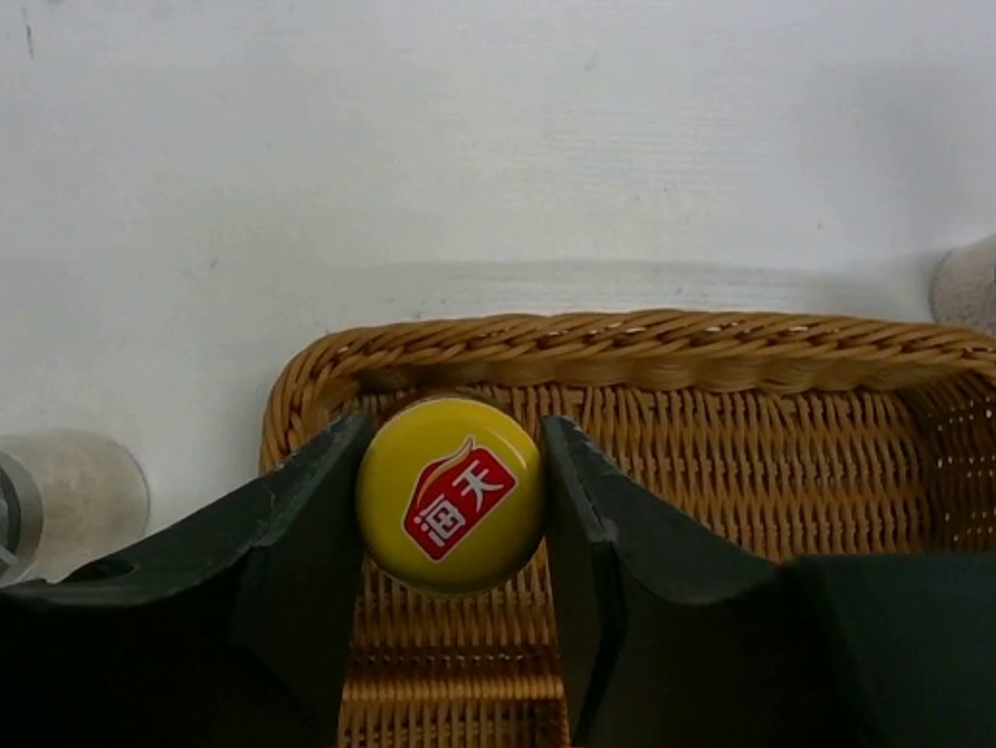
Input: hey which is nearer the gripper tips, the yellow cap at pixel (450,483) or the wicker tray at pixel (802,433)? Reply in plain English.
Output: The yellow cap is the nearer one.
